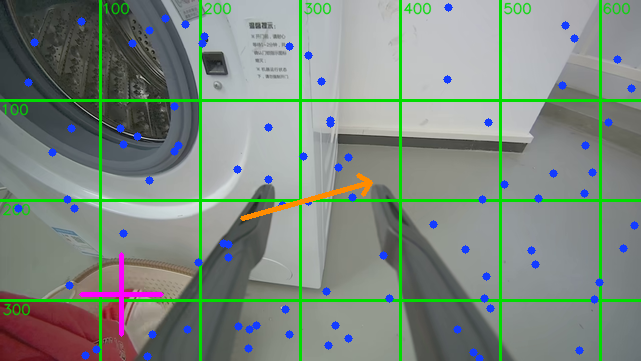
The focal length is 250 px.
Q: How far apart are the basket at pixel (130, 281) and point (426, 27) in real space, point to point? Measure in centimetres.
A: About 94.2 cm
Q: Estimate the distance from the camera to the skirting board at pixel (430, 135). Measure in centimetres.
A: About 88.3 cm
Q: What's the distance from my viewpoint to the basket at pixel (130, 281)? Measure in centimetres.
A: About 48.5 cm
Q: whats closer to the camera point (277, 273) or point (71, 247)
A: Point (277, 273)
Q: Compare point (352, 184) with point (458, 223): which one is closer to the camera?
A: Point (458, 223)
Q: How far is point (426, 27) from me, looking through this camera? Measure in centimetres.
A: About 68.2 cm
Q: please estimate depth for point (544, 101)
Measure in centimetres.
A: About 75.9 cm
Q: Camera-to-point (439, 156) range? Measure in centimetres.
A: About 89.9 cm
